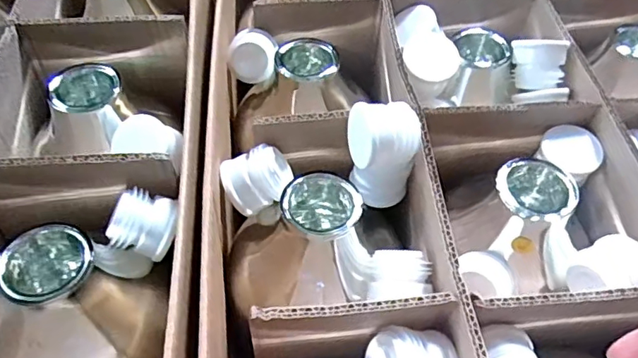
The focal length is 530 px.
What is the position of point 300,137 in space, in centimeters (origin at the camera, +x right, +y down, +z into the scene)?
(-1.4, -3.0, 38.0)

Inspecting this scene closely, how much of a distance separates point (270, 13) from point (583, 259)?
0.319m

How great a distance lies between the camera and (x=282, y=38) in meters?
0.481

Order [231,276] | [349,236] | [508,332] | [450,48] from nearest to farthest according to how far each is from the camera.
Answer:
[508,332] → [349,236] → [231,276] → [450,48]

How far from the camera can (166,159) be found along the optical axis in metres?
0.345

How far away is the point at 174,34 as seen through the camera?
444 mm

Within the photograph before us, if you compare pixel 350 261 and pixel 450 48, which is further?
pixel 450 48

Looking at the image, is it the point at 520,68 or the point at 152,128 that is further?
the point at 520,68

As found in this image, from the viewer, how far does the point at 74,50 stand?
445 mm

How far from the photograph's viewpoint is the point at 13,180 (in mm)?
348

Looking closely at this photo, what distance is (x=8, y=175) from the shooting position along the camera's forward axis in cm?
34.3

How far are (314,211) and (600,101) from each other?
0.776ft

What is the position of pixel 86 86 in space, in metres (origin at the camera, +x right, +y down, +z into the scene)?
(-0.174, -0.069, 0.392)

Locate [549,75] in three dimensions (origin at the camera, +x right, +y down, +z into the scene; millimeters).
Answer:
(190, -85, 433)

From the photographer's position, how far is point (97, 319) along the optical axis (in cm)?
32.2

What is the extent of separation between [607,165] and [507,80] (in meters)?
0.108

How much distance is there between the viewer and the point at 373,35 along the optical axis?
489 mm

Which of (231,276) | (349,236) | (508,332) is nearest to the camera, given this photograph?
(508,332)

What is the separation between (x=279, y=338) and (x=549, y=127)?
0.855 feet

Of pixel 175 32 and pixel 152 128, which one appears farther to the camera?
pixel 175 32

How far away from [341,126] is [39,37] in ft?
0.861

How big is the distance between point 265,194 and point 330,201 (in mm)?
53

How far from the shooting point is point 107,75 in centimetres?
39.8
